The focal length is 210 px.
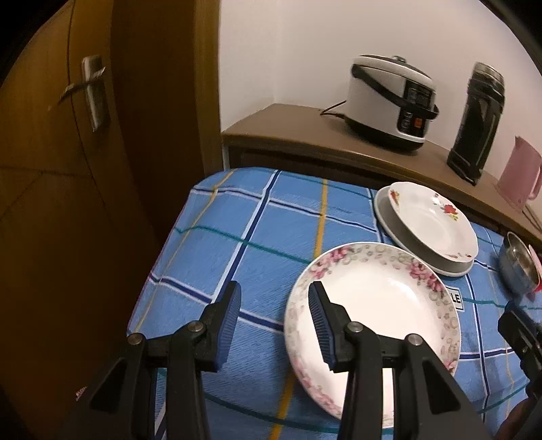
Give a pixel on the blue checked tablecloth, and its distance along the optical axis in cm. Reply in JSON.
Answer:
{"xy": [244, 244], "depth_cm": 22.4}

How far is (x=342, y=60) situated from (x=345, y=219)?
60.5cm

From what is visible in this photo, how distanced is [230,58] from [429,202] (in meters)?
0.448

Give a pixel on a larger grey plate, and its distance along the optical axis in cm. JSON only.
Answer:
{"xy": [390, 223], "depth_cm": 24.9}

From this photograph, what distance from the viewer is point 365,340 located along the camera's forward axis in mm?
65

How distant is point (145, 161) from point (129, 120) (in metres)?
0.099

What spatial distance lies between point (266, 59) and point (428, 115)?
0.451 metres

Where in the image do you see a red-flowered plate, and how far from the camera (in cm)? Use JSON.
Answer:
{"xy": [437, 223], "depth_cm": 26.9}

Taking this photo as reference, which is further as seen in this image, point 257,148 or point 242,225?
point 257,148

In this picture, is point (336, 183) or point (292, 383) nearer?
point (292, 383)

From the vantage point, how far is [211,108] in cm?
29.1

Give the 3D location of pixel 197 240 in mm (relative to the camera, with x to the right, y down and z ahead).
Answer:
(-85, 9, 225)

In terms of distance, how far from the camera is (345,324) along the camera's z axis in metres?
0.077

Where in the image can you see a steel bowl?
(518, 264)

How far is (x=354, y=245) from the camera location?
0.633 feet

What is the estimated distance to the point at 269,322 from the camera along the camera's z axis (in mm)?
164

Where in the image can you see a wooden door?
(68, 169)

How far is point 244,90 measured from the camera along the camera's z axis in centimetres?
39.3

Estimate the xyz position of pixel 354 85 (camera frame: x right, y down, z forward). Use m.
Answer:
(0.174, -0.316, 0.337)

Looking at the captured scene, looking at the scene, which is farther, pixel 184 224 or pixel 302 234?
pixel 184 224

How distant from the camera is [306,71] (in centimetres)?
54.0

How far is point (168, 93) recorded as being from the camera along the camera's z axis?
249 mm
